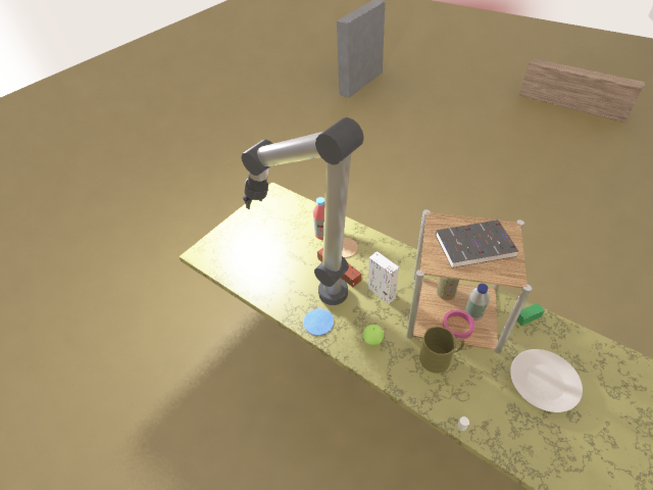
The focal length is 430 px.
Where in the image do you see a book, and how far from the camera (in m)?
(475,243), 1.139 m

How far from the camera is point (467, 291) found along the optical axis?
143.2 centimetres

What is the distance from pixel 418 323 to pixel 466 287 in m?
0.225

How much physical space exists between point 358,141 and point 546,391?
2.842 ft

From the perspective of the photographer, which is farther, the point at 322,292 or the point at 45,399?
the point at 45,399

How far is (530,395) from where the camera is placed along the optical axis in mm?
1176

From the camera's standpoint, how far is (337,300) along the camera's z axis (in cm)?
140.9

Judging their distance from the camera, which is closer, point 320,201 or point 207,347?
point 320,201

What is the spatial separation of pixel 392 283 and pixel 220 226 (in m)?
0.764

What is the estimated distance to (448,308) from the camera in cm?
138.9

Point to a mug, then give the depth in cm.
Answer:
[441, 345], 128.9 cm

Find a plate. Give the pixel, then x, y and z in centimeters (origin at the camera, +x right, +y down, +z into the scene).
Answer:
(546,380), at (62.3, 38.3, 121.0)

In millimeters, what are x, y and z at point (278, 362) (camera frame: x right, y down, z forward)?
(-229, 556, 2015)

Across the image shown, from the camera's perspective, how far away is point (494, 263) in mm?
1115

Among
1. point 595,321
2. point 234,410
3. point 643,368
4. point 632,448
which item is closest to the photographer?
point 632,448

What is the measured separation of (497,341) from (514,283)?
30.8cm

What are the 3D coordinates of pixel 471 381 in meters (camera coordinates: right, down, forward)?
(0.417, 0.390, 1.224)

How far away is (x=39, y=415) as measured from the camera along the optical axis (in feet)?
6.244

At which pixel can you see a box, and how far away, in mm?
[383,277], 1350 mm

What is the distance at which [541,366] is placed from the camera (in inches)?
48.74

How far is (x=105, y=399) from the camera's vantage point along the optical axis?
1.938 m
